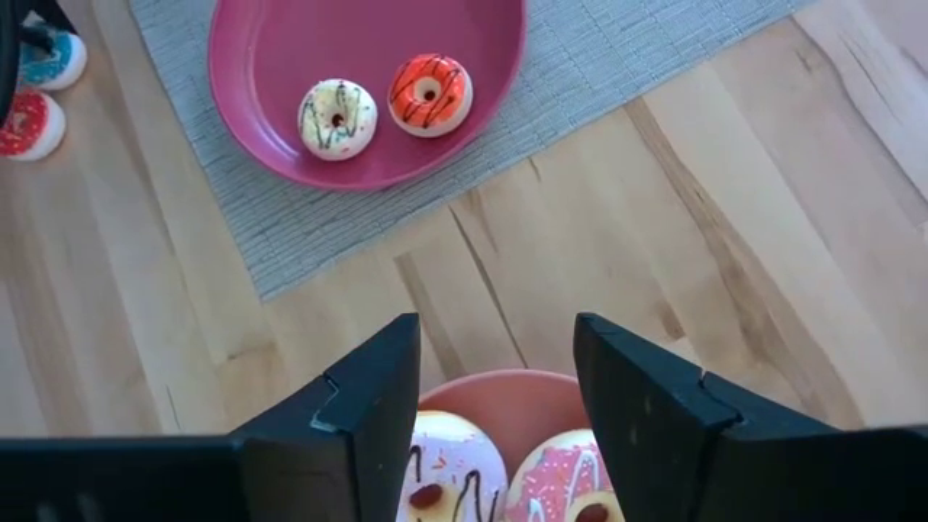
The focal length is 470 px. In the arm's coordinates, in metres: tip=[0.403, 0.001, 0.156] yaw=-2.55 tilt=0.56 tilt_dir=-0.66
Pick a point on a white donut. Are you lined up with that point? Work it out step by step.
White donut: pixel (338, 118)
Spot straight below the gripper: (536, 342)
Error right in the image ≈ -0.114 m
Error up in the image ≈ 0.135 m
Image right, in the arm's axes = (cos(yaw), sin(yaw)) = (cos(-2.55), sin(-2.55)) = (-0.830, -0.558)
Image up, in the arm's axes = (-sin(yaw), cos(yaw)) = (0.558, -0.830)
Move = error right * image right + error up * image up = -0.114 * (-0.830, -0.558) + 0.135 * (0.558, -0.830) = (0.170, -0.048) m
New position = tip + move = (0.403, 0.001) + (0.170, -0.048) = (0.573, -0.047) m
Length of the move = sqrt(0.170^2 + (-0.048)^2) = 0.177 m
Lined up (within 0.02 m)? 0.177 >= 0.02, so no
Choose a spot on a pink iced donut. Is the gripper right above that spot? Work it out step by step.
Pink iced donut: pixel (572, 486)
Spot straight below the gripper: (536, 342)
Error right in the image ≈ 0.016 m
Error up in the image ≈ -0.065 m
Image right, in the arm's axes = (cos(yaw), sin(yaw)) = (cos(-2.55), sin(-2.55)) = (-0.830, -0.558)
Image up, in the arm's axes = (-sin(yaw), cos(yaw)) = (0.558, -0.830)
Move = error right * image right + error up * image up = 0.016 * (-0.830, -0.558) + (-0.065) * (0.558, -0.830) = (-0.050, 0.045) m
New position = tip + move = (0.403, 0.001) + (-0.050, 0.045) = (0.353, 0.046) m
Length of the move = sqrt((-0.050)^2 + 0.045^2) = 0.067 m
Lined up (within 0.02 m)? 0.067 >= 0.02, so no
